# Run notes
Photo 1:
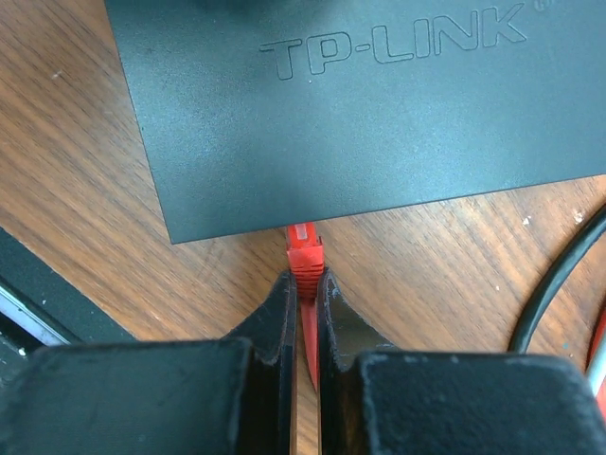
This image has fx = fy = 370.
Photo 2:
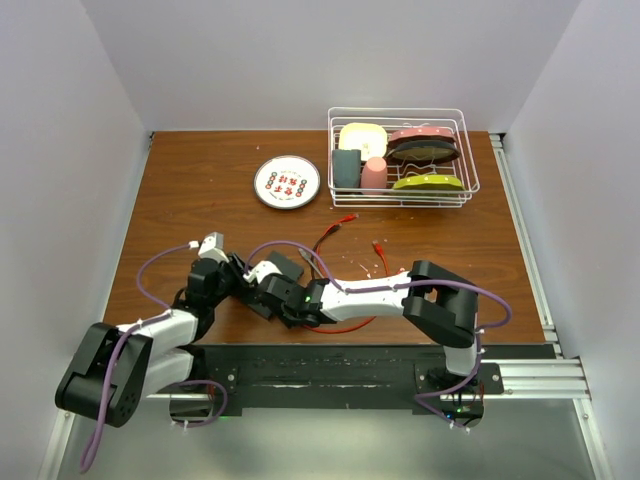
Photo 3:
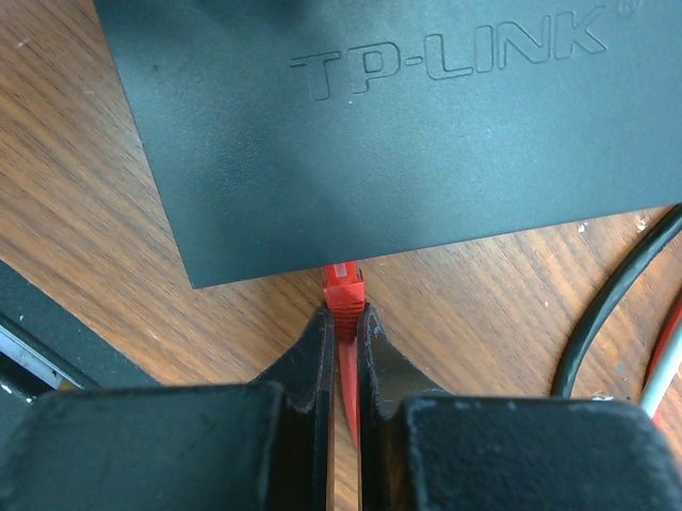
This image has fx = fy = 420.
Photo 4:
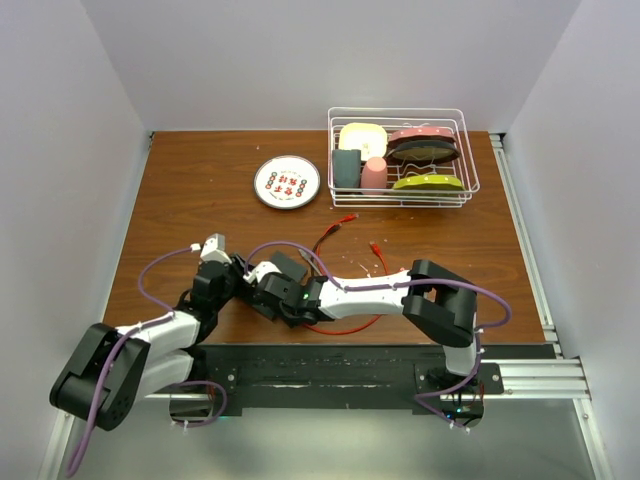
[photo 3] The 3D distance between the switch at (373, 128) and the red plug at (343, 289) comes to 5.0 cm.
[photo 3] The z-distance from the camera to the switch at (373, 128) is 10.9 cm.
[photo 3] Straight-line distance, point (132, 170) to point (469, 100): 10.3 cm.
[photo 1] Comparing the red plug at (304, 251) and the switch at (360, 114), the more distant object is the red plug.
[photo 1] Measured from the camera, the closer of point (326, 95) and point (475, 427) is point (475, 427).
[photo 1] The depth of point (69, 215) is 14.3 cm.
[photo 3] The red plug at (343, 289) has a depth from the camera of 13.3 cm.
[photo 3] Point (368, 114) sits 10.8 cm from the camera.
